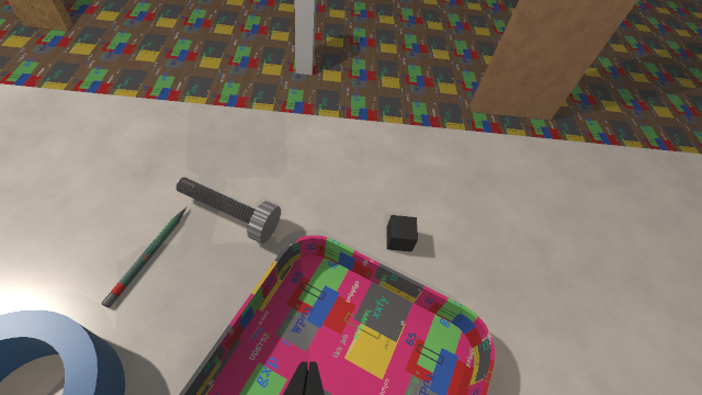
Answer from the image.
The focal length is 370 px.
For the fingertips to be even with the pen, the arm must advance two hundred thirteen millimetres.
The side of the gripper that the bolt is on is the left.
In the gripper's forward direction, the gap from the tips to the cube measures two hundred thirty-nine millimetres.
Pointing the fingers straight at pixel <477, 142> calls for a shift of one hundred eighty-two millimetres to the right and eighteen millimetres up.
